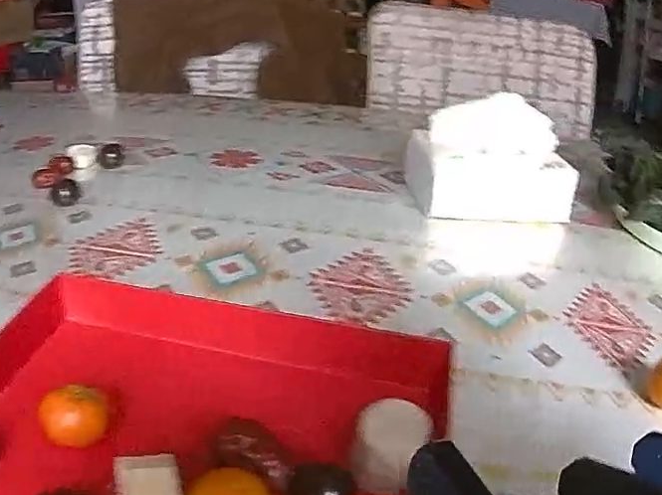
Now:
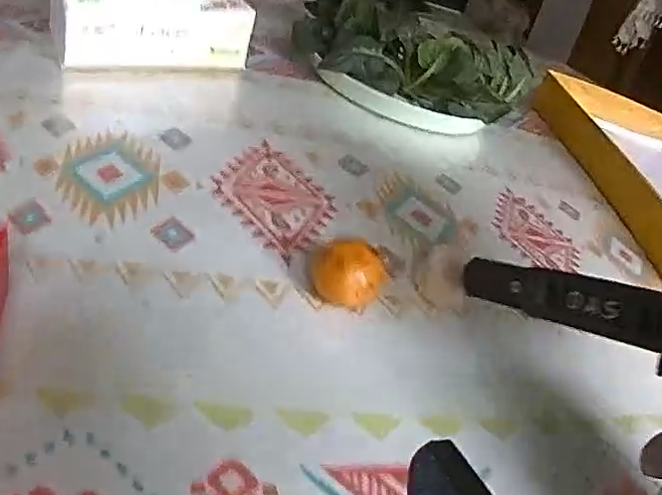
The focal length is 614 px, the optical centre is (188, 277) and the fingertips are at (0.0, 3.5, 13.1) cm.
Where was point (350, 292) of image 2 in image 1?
out of view
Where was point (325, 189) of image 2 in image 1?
[643, 321]
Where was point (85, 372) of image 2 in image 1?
[506, 453]
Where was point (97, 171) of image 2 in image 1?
[481, 305]
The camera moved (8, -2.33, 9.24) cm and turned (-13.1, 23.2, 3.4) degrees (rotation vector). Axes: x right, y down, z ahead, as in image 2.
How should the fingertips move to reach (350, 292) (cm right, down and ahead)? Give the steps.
Same point in image 1: out of view, so can't triangulate
Depth by eye ≈ 26.5 cm
Right of the camera = (x - centre x) * depth / focal length = (350 - 188) * 26.5 / 614 = 7.0 cm
Down from the camera = (y - centre y) * depth / focal length = (292 - 277) * 26.5 / 614 = 0.6 cm
Offset = (right, down, depth) - fingertips = (7.0, 0.6, 26.5) - (0.0, 3.5, 13.1) = (7.0, -2.9, 13.4) cm
Is that point where the fingertips would close? no
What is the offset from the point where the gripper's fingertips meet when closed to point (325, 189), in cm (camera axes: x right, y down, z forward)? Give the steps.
Same point in image 1: (643, 321)
Lens distortion: too large to triangulate
Depth by eye ≈ 34.9 cm
Right of the camera ≈ 7.9 cm
Down from the camera ≈ -5.2 cm
Offset = (right, down, depth) - fingertips = (7.9, -5.2, 34.9) - (0.0, 3.5, 13.1) = (7.9, -8.7, 21.8) cm
Is that point where the fingertips would close? no
